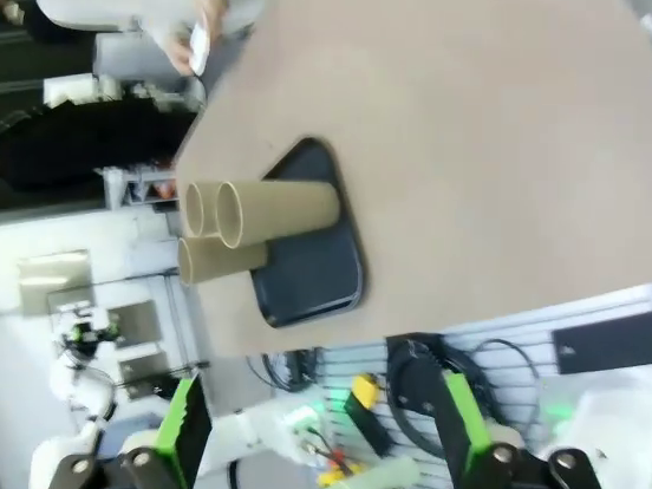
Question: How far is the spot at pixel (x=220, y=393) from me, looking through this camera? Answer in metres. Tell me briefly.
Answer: Depth: 3.80m.

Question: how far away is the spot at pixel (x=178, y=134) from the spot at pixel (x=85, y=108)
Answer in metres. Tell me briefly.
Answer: ~0.60m

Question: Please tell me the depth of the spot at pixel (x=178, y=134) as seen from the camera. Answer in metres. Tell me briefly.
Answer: 2.45m.

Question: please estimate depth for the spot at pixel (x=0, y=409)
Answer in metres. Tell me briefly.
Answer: 2.88m.

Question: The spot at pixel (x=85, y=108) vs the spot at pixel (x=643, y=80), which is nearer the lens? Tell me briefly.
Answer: The spot at pixel (x=643, y=80), I think.

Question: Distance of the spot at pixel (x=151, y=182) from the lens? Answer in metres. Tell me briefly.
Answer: 3.31m, roughly.

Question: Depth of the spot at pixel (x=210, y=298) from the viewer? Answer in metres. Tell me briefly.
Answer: The spot at pixel (x=210, y=298) sits about 1.10m away.

